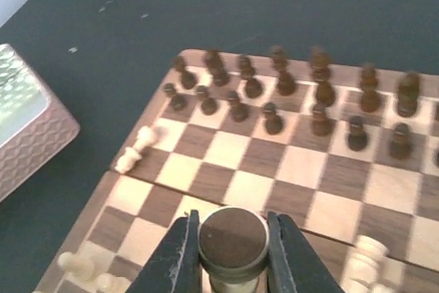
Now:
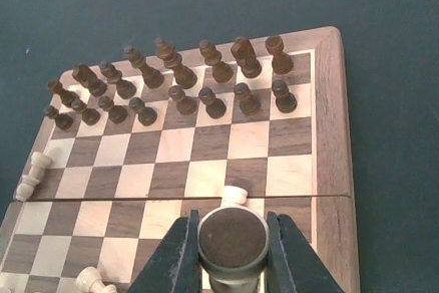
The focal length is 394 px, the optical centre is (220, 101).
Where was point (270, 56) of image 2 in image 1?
[435, 100]
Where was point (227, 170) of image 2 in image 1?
[360, 214]
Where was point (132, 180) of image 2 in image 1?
[245, 190]
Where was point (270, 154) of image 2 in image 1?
[417, 212]
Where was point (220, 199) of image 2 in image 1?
[348, 245]
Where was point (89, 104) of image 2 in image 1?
[212, 93]
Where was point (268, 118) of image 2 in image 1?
[419, 170]
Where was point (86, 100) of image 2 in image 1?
[205, 87]
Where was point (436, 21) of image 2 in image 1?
out of view
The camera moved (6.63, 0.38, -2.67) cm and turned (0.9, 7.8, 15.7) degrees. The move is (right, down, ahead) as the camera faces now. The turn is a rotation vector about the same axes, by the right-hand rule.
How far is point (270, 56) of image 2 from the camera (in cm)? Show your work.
In image 1: (435, 100)
Lens distortion: small
Corrected for the turn = (435, 100) rotated by (-0.9, -7.8, -15.7) degrees = (363, 58)
Parallax in x = 363 - 270 = 93 px
Pixels from centre = 363 - 220 = 143 px
Depth = (focal length * move right - pixels from centre * move ahead) / parallax = (394 * 6.63 - 143 * (-2.67)) / 93 = (2612.22 - (-381.81)) / 93 = 2994.03 / 93 = 32.2 cm
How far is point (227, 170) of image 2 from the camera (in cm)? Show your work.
In image 1: (360, 214)
Lens distortion: small
Corrected for the turn = (360, 214) rotated by (-0.9, -7.8, -15.7) degrees = (328, 182)
Parallax in x = 328 - 227 = 101 px
Pixels from centre = 328 - 220 = 108 px
Depth = (focal length * move right - pixels from centre * move ahead) / parallax = (394 * 6.63 - 108 * (-2.67)) / 101 = (2612.22 - (-288.36)) / 101 = 2900.58 / 101 = 28.7 cm
